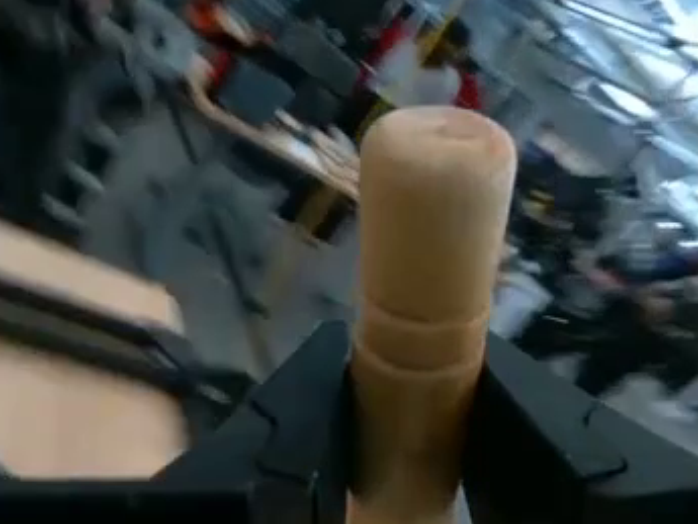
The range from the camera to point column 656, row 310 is 3.77 m.
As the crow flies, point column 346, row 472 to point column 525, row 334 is 3.78 m.
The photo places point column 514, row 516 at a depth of 0.07 m.
